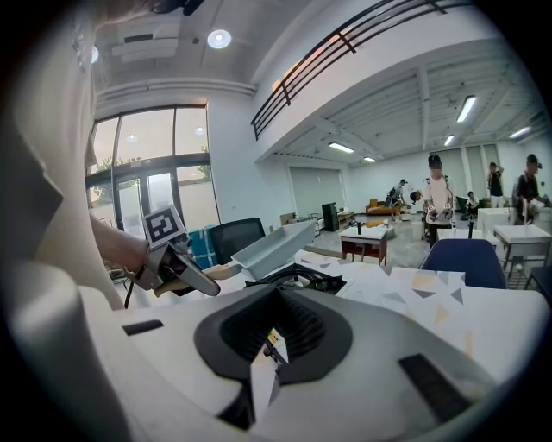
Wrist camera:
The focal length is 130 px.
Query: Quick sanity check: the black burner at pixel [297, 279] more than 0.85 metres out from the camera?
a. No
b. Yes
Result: a
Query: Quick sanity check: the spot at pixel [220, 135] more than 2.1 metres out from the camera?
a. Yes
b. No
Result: a
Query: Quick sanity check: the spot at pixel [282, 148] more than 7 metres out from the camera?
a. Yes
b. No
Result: b
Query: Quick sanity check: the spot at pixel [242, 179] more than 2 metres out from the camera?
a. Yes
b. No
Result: a
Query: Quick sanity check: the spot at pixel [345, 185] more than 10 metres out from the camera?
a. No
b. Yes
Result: a
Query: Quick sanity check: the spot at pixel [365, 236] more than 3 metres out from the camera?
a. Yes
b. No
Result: b
